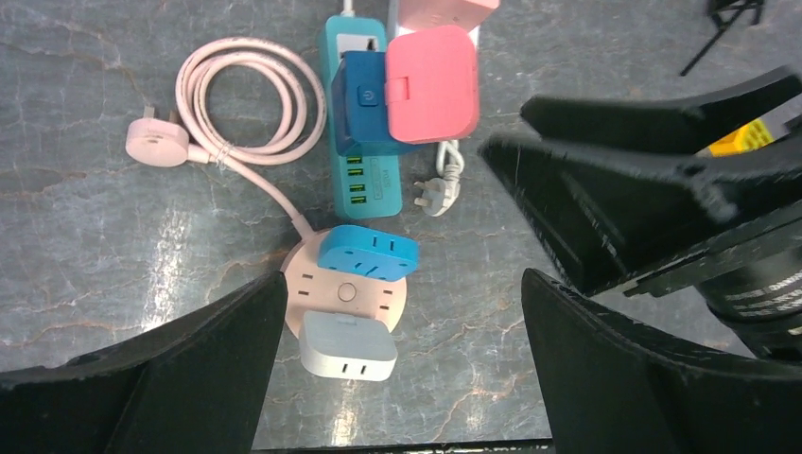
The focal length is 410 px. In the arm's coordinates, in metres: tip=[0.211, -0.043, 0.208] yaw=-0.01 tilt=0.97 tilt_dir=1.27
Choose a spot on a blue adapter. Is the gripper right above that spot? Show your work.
Blue adapter: at (369, 253)
Going straight down, the gripper lands at: (322, 261)
Error right in the picture ≈ 0.025 m
Error up in the picture ≈ 0.006 m
Picture right, in the arm's axes = (cos(yaw), sin(yaw)) = (cos(-0.01), sin(-0.01)) = (1.000, -0.010)
Picture up, in the arm's axes = (-sin(yaw), cos(yaw)) = (0.010, 1.000)
Move = error right × picture right + error up × picture up = 0.025 × (1.000, -0.010) + 0.006 × (0.010, 1.000) = (0.025, 0.006) m
Goal = tip + move = (0.211, -0.043) + (0.025, 0.006) = (0.236, -0.037) m
Distance to move = √(0.025² + 0.006²) = 0.026 m
Lined up (within 0.02 m)? 0.026 ≥ 0.02, so no
